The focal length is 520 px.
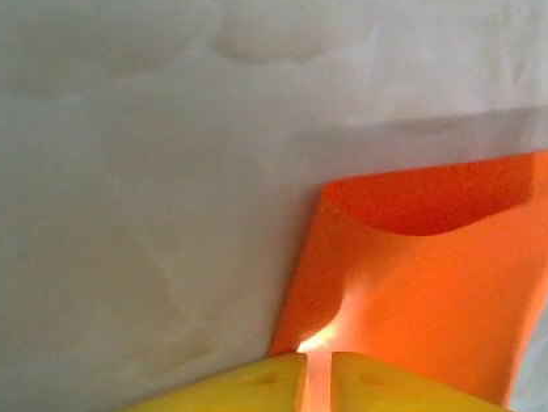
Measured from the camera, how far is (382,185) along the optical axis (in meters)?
0.093

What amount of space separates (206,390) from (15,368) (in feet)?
0.083

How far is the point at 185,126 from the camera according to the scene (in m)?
0.067

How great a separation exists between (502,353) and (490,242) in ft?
0.147

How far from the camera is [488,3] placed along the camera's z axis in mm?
97

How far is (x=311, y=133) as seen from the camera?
0.080m

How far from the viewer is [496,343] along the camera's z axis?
0.144 meters

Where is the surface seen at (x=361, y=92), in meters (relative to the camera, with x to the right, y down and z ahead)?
(0.014, -0.019, 0.084)

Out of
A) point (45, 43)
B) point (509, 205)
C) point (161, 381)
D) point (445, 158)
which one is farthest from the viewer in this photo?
point (509, 205)

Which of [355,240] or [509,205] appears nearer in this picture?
[355,240]

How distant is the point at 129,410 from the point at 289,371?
24mm

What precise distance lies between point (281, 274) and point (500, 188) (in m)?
0.065

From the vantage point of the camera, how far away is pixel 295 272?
8.7 cm

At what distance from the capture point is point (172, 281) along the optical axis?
7.3 cm

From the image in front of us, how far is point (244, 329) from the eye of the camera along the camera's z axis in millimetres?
84

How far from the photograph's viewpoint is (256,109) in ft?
0.239

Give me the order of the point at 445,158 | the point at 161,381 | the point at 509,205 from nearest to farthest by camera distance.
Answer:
the point at 161,381 → the point at 445,158 → the point at 509,205

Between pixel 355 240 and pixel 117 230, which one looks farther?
pixel 355 240

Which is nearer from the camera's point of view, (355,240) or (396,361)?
(355,240)

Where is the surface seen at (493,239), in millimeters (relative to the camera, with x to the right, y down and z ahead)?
(55, 8, 125)

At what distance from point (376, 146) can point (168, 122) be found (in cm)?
3.9

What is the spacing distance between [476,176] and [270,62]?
62mm

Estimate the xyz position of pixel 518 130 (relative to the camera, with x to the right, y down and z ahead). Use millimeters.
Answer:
(58, -18, 117)
